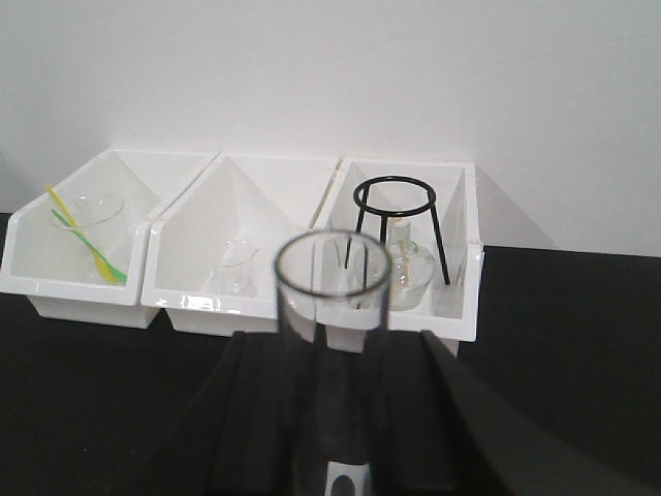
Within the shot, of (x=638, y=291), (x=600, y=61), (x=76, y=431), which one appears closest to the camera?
(x=76, y=431)

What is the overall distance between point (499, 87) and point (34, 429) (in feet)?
1.800

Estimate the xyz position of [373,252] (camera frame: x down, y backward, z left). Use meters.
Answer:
(0.005, -0.126, -0.011)

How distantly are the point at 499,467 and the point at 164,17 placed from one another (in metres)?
0.615

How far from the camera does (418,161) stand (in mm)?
609

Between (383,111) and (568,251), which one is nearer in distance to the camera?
(383,111)

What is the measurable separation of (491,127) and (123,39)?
434 millimetres

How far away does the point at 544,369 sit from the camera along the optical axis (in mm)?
471

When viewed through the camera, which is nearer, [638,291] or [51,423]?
[51,423]

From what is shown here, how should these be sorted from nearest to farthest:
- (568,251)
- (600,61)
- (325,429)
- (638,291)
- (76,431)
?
(325,429)
(76,431)
(600,61)
(638,291)
(568,251)

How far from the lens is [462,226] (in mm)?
510

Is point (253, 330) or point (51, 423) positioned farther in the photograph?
point (253, 330)

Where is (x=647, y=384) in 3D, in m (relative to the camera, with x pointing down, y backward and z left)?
(0.135, -0.451, -0.277)

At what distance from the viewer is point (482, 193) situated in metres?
0.614

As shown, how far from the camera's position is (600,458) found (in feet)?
1.294

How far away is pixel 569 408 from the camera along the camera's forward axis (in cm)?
43.4

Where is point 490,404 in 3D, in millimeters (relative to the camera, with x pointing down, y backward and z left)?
(28, -84, -26)

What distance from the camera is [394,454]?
0.251ft

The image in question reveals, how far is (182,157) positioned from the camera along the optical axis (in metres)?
0.658

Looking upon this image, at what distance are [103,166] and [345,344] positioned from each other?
2.056ft

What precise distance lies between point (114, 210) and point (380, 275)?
558 mm

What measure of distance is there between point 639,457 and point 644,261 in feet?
0.927

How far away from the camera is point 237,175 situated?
65.0 centimetres
